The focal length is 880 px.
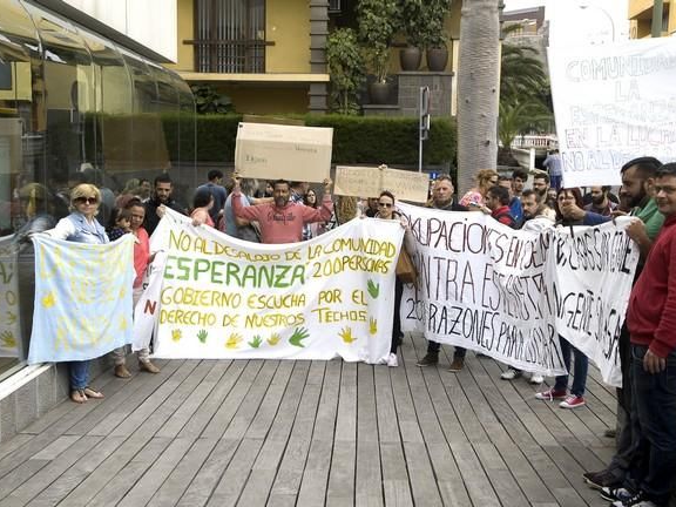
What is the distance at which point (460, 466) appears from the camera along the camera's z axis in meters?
5.79

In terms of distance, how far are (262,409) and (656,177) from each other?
3.68 metres

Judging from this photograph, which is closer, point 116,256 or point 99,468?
point 99,468

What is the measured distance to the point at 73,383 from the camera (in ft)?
24.1

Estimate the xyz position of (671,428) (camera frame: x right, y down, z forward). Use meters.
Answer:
(1.80, 0.94, 4.76)

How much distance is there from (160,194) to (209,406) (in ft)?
10.8

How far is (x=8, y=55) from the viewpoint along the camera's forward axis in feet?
21.8

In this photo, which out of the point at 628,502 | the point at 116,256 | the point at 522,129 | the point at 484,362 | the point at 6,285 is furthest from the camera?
the point at 522,129

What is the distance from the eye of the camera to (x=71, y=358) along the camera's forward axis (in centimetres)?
713

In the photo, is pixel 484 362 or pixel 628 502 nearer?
pixel 628 502

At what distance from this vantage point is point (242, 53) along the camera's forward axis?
90.6 feet

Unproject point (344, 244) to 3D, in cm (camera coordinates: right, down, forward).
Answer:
(7, -9, 913)

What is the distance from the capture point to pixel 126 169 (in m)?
11.2

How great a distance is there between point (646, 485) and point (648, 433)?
35 cm

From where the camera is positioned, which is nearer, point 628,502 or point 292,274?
point 628,502

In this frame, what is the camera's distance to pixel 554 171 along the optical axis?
83.7 feet

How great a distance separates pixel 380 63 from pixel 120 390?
19318mm

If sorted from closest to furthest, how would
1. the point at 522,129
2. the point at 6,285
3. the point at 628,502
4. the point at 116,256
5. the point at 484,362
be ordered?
1. the point at 628,502
2. the point at 6,285
3. the point at 116,256
4. the point at 484,362
5. the point at 522,129

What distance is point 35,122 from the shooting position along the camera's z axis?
724 centimetres

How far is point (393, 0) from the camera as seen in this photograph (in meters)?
25.2

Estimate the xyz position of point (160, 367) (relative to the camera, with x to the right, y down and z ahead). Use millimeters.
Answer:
(-1730, 1114, 8598)

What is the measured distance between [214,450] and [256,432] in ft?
1.61

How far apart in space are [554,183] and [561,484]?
21.3 meters
